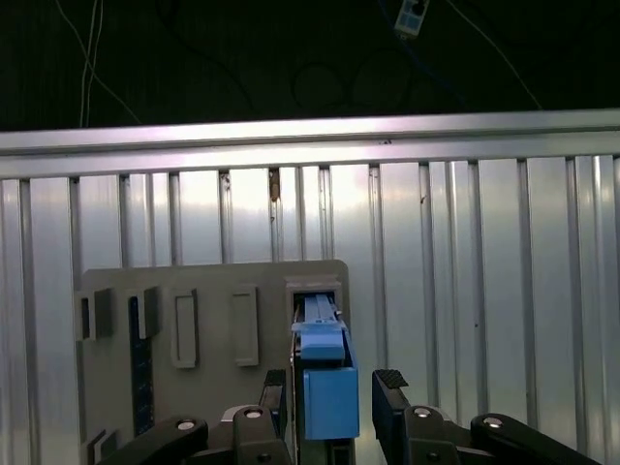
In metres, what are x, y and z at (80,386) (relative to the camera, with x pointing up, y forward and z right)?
(-0.119, 0.302, -0.180)

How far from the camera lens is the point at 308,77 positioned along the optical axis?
45.12 inches

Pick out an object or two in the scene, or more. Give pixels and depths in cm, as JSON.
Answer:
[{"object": "disk", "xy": [328, 392], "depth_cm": 14.5}]

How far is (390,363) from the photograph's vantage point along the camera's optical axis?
0.991ft

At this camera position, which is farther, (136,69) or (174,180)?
(136,69)

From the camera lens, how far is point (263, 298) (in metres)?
0.29

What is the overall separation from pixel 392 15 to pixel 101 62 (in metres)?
0.89

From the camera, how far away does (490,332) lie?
1.008 ft

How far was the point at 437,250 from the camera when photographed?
0.31 metres

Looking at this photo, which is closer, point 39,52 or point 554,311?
point 554,311

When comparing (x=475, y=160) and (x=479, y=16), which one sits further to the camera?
(x=479, y=16)

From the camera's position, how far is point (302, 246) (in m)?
0.31

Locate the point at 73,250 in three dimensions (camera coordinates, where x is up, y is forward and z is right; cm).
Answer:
(-1.1, 30.4, -18.7)

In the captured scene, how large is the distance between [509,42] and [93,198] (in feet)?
4.21

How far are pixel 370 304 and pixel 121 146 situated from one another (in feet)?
0.77

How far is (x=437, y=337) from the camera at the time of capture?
1.008ft

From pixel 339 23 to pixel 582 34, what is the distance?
74.7 cm

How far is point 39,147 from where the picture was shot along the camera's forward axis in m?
0.30
